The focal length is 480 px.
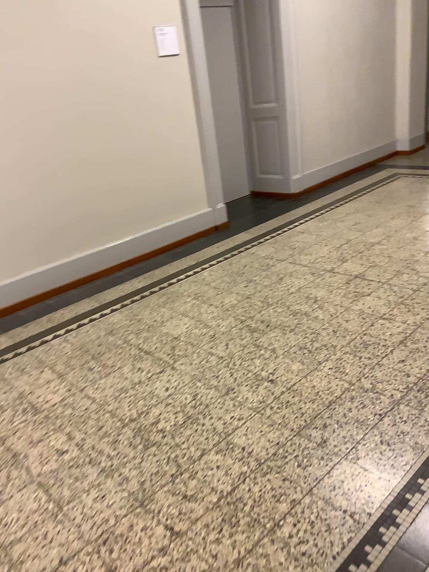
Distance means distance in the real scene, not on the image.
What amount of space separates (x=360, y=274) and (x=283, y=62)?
2.71 meters

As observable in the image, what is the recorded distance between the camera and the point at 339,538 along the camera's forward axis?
1412 mm

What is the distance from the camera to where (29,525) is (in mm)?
1605

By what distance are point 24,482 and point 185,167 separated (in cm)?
304

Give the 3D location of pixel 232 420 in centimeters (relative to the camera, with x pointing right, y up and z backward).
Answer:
(8, -58, -197)

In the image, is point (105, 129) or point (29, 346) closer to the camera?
point (29, 346)

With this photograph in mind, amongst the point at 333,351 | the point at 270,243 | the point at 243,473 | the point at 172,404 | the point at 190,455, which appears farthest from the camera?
the point at 270,243

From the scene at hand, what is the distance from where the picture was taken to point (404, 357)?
2234 mm

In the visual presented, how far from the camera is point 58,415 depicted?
214cm

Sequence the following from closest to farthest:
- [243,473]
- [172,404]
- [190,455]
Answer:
[243,473] → [190,455] → [172,404]

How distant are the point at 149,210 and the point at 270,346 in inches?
78.9

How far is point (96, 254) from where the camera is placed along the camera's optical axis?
147 inches

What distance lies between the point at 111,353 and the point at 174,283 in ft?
3.01

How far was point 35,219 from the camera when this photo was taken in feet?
11.0

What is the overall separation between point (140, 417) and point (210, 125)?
118 inches

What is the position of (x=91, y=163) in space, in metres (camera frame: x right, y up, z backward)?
(-0.92, 0.88, -3.57)

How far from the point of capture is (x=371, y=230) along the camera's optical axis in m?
3.92

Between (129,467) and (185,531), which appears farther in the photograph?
(129,467)

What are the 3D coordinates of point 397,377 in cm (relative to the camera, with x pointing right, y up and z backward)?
(81, -43, -210)

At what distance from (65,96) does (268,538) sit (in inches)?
120

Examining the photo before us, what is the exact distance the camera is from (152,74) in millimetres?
3771

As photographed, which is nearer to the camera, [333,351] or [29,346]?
[333,351]

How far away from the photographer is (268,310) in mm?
2852
